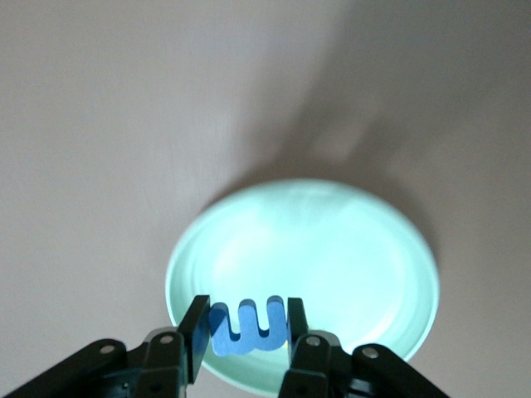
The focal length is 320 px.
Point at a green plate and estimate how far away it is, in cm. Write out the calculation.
Pixel: (325, 244)
Opposite edges: (179, 241), (437, 282)
Apparent span = √((437 − 179)² + (282 − 241)²) = 261 px
Physical span ≈ 18.0 cm
Distance = focal length × physical span ÷ apparent span = 320 × 18.0 ÷ 261 = 22.1 cm
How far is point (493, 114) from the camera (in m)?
0.200
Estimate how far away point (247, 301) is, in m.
0.158
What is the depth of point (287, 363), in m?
0.286
